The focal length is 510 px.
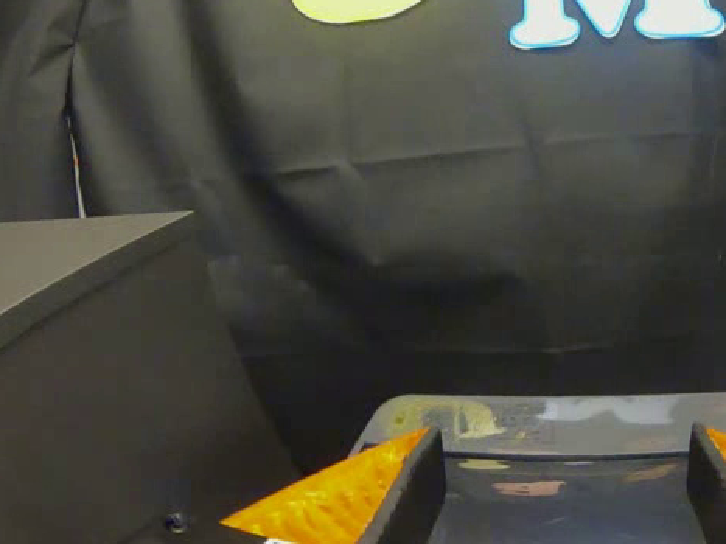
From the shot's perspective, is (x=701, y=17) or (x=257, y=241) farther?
(x=257, y=241)

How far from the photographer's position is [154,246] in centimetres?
31.3

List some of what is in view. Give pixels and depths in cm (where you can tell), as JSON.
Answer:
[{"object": "grey box-like cabinet", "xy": [38, 342]}, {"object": "dark top-loading washing machine", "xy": [440, 421]}, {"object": "black cloth wall", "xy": [565, 202], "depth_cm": 78.7}]

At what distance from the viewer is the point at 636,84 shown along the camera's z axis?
68.6 centimetres

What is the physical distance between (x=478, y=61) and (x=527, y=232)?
34.6 centimetres

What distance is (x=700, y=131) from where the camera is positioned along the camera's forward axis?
2.214 ft

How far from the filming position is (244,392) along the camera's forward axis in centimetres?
39.2

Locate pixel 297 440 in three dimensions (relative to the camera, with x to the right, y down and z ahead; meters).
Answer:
(-0.183, 0.437, 1.135)

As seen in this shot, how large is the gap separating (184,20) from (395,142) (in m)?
0.531

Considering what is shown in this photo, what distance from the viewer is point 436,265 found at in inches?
34.99

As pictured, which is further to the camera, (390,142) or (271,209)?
(271,209)

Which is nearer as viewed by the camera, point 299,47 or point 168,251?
point 168,251

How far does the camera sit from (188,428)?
0.321 m

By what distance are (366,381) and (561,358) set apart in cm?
39.6

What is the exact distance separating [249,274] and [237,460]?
671 mm

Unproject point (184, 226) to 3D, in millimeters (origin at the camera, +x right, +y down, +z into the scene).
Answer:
(-130, -33, 344)

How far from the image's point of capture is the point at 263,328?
40.90 inches

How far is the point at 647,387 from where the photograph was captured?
33.86 inches
